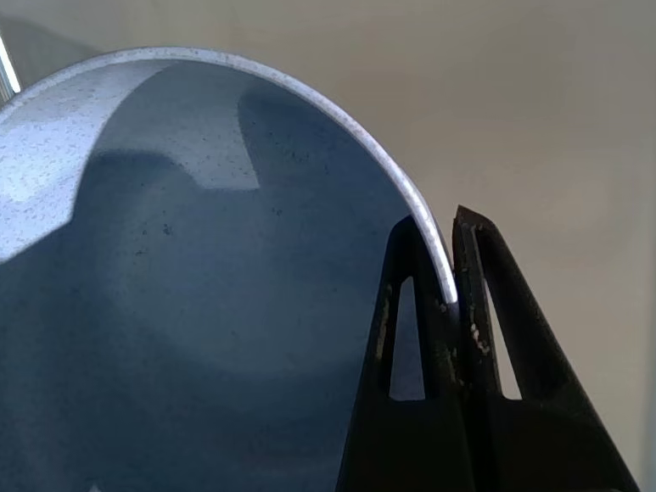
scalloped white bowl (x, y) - Scalloped white bowl not found
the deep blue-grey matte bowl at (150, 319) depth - 0.183 m
